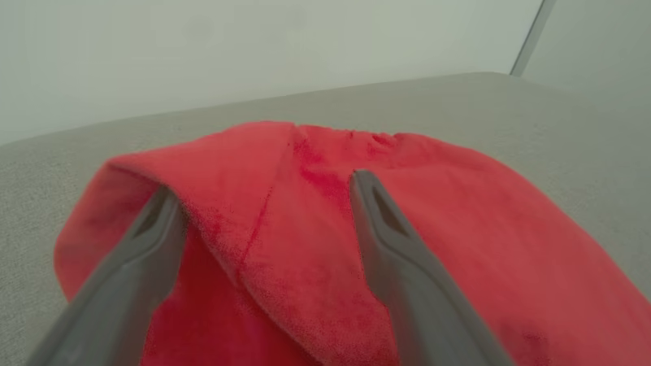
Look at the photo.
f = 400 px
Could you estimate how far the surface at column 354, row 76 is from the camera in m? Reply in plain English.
Seen from the camera, the surface at column 354, row 76 lies at a depth of 0.668 m.
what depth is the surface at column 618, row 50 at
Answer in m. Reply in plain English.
Looking through the camera, the surface at column 618, row 50 is about 0.855 m away.
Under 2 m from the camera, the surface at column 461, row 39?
yes
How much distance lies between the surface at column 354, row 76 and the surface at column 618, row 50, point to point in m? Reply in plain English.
The straight-line distance between the surface at column 354, row 76 and the surface at column 618, row 50 is 0.594 m.
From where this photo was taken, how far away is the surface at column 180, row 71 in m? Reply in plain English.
The picture puts the surface at column 180, row 71 at a depth of 0.483 m.
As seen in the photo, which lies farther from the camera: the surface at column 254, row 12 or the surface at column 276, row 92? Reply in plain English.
Between the surface at column 276, row 92 and the surface at column 254, row 12, the one that lies farther from the camera is the surface at column 276, row 92.
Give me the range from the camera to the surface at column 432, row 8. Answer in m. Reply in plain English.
The surface at column 432, row 8 is at a depth of 0.686 m.
